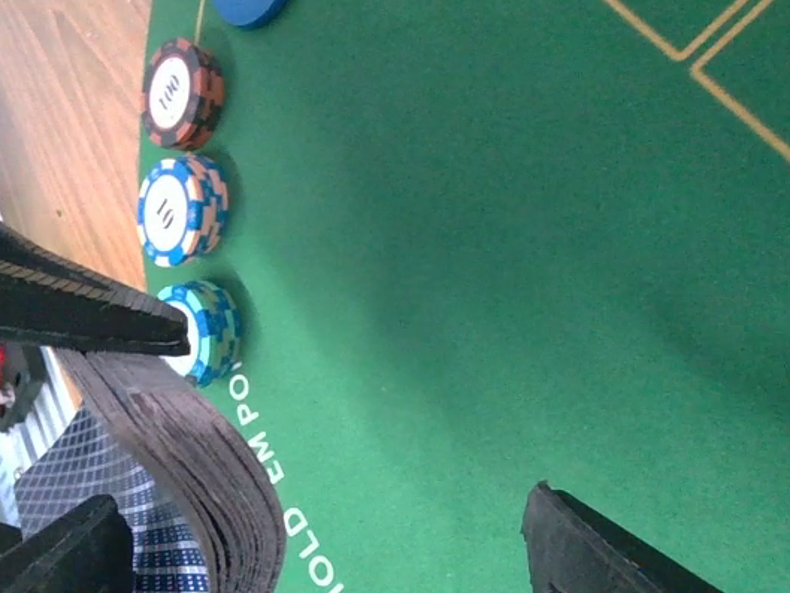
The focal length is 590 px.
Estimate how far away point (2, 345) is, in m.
0.362
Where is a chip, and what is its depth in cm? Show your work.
Position in the image: (184, 84)
Edges: (183, 39), (183, 148)
Apparent size = 148 − 39 = 109 px
Real size ≈ 3.9 cm
Depth = focal length × real size ÷ apparent size = 590 × 3.9 ÷ 109 = 21.1 cm
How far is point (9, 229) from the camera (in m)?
0.112
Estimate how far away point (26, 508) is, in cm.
12.5
